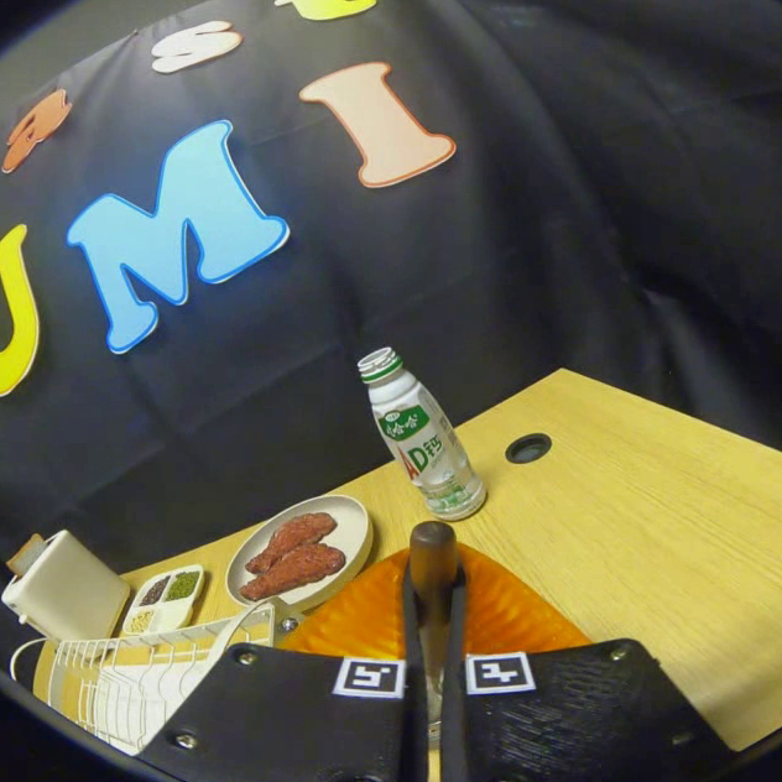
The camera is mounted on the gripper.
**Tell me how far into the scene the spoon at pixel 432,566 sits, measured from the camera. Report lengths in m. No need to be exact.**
about 0.11 m

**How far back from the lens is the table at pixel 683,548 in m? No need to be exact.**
about 0.22 m

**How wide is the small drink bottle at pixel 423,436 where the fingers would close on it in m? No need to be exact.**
about 0.06 m

